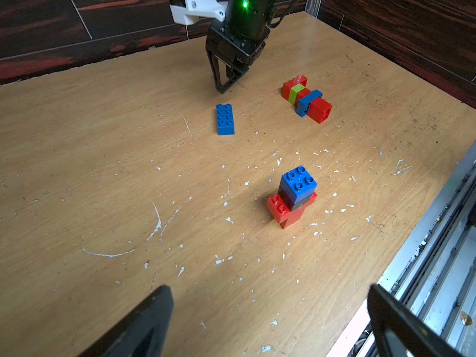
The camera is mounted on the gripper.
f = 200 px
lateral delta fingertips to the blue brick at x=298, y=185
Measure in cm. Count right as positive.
+4.1
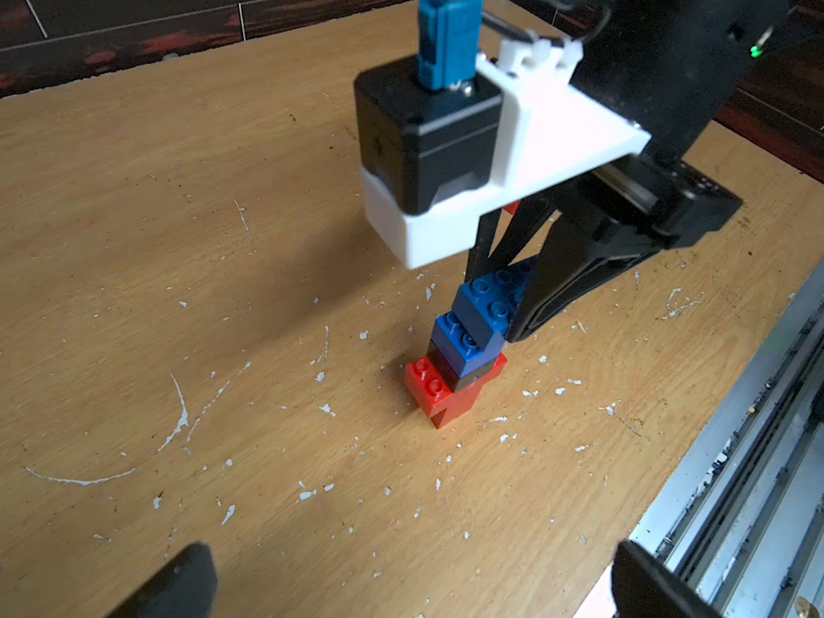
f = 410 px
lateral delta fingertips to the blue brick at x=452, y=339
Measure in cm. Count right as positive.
+2.9
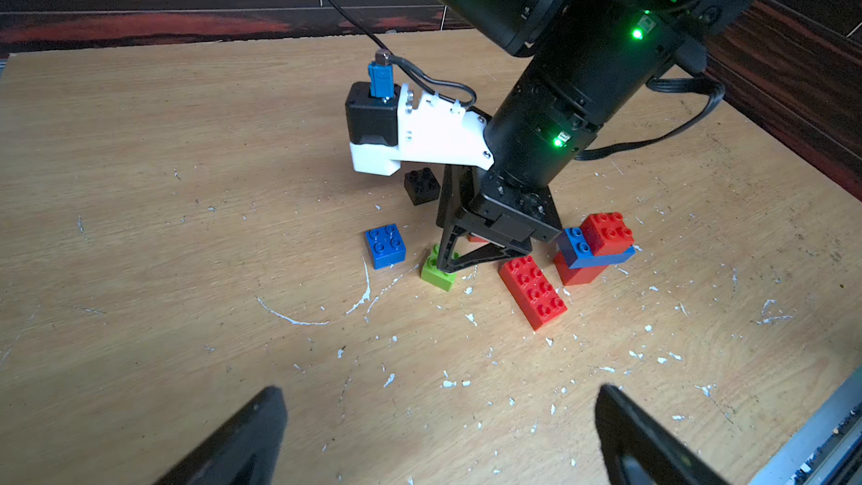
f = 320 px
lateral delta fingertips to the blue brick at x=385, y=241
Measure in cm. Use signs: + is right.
-4.4
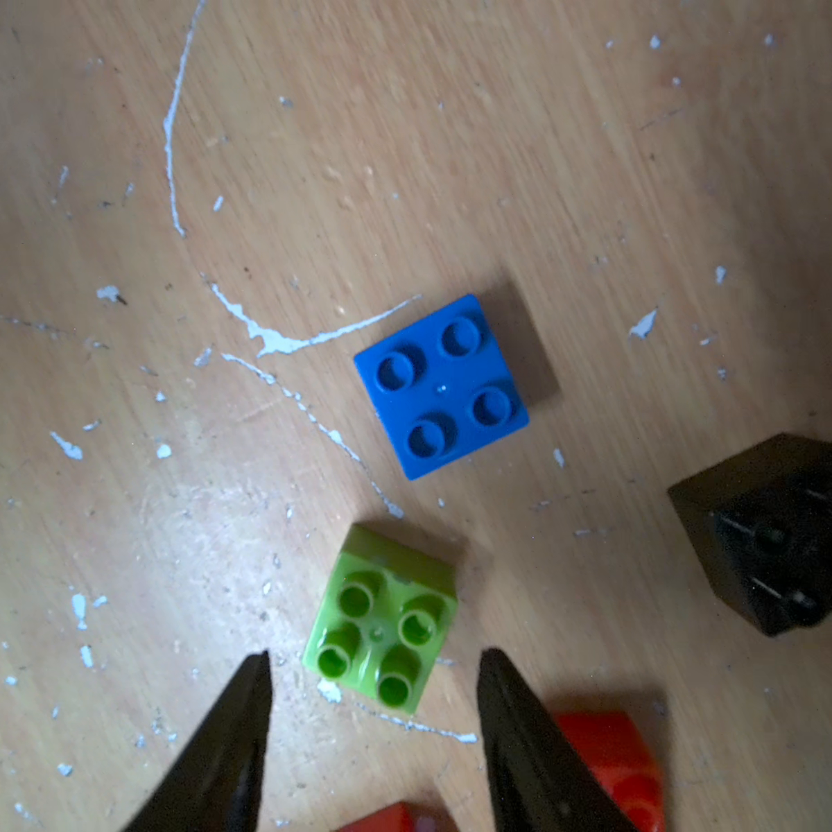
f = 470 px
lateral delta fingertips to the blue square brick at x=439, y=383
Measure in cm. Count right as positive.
+1.7
